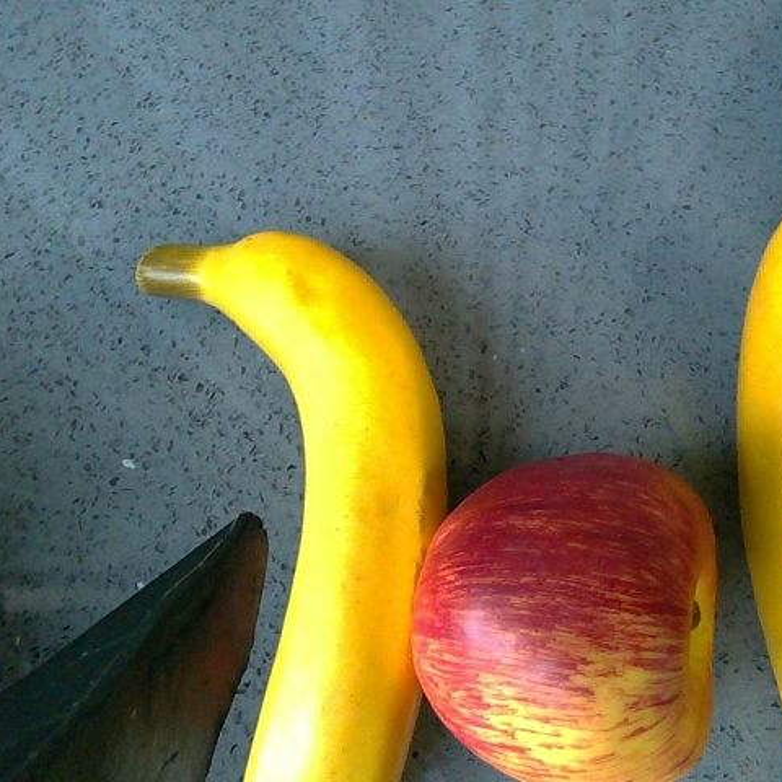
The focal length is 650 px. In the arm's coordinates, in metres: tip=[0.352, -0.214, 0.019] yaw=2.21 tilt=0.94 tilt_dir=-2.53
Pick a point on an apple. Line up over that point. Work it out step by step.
Apple: pixel (564, 626)
Going straight down, the gripper lands at: (500, 567)
Error right in the image ≈ 0.011 m
Error up in the image ≈ -0.011 m
Image right, in the arm's axes = (cos(yaw), sin(yaw)) = (cos(2.21), sin(2.21)) = (-0.597, 0.803)
Image up, in the arm's axes = (-sin(yaw), cos(yaw)) = (-0.803, -0.597)
Move = error right · image right + error up · image up = 0.011 · (-0.597, 0.803) + (-0.011) · (-0.803, -0.597) = (0.002, 0.015) m
New position = tip + move = (0.352, -0.214) + (0.002, 0.015) = (0.354, -0.199) m
Distance to move = √(0.002² + 0.015²) = 0.015 m
Lined up already (within 0.02 m)? 0.015 < 0.02, so yes
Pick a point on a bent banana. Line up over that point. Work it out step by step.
Bent banana: pixel (360, 491)
Going straight down, the gripper lands at: (500, 567)
Error right in the image ≈ -0.032 m
Error up in the image ≈ 0.024 m
Image right, in the arm's axes = (cos(yaw), sin(yaw)) = (cos(2.21), sin(2.21)) = (-0.597, 0.803)
Image up, in the arm's axes = (-sin(yaw), cos(yaw)) = (-0.803, -0.597)
Move = error right · image right + error up · image up = -0.032 · (-0.597, 0.803) + 0.024 · (-0.803, -0.597) = (0.000, -0.040) m
New position = tip + move = (0.352, -0.214) + (0.000, -0.040) = (0.352, -0.254) m
Distance to move = √(0.000² + (-0.040)²) = 0.040 m
Lined up already (within 0.02 m)? 0.040 ≥ 0.02, so no
